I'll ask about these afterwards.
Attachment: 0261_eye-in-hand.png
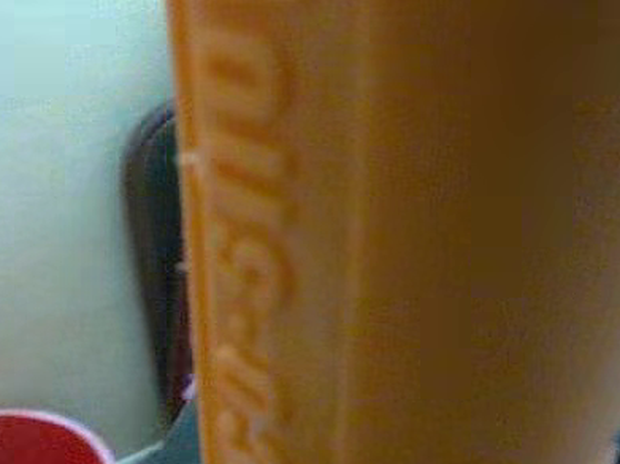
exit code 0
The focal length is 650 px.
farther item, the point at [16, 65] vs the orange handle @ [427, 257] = The point at [16, 65].
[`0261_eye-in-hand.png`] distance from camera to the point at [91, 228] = 79.7cm.
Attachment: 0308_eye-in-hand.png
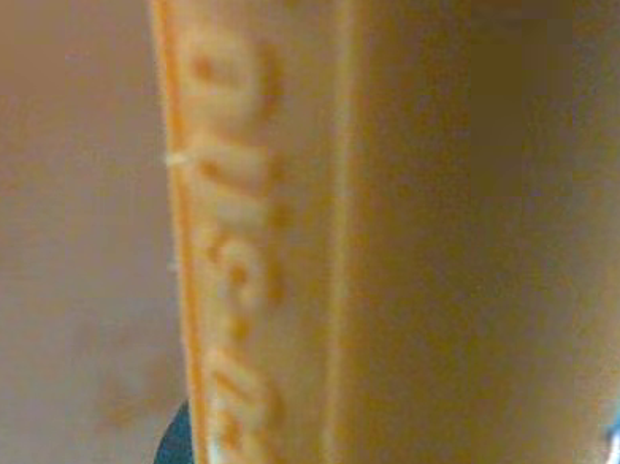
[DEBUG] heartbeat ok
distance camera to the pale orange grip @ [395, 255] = 5.0cm.
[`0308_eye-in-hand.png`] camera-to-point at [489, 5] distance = 4.2cm.
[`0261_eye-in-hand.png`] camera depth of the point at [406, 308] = 4.8cm.
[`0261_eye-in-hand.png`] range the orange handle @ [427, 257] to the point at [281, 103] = 1.5cm.
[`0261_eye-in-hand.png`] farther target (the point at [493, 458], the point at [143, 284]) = The point at [143, 284].
